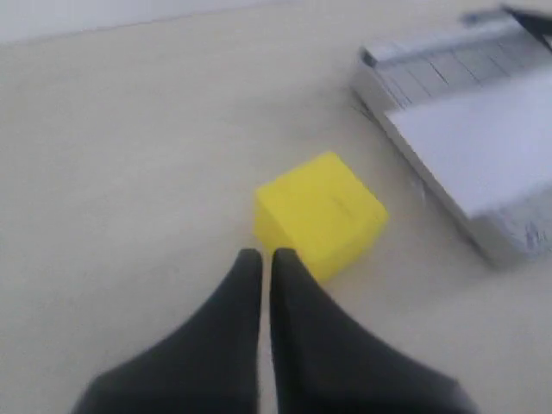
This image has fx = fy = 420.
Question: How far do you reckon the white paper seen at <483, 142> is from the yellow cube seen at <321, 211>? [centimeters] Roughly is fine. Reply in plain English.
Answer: Measured point to point, the white paper seen at <483, 142> and the yellow cube seen at <321, 211> are 15 centimeters apart.

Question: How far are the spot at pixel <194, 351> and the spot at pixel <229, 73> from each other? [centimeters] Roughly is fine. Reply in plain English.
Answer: Measured in 3D, the distance from the spot at pixel <194, 351> to the spot at pixel <229, 73> is 38 centimeters.

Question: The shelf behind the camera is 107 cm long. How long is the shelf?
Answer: 107 cm

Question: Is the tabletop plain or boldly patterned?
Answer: Plain, with no bold pattern

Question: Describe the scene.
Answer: A blurry view looks down on a pale, plain surface with a bright block near the middle. Dark gripper fingers reach in from the bottom edge. At the upper right is a grey, box-like object with a flat white area on top.

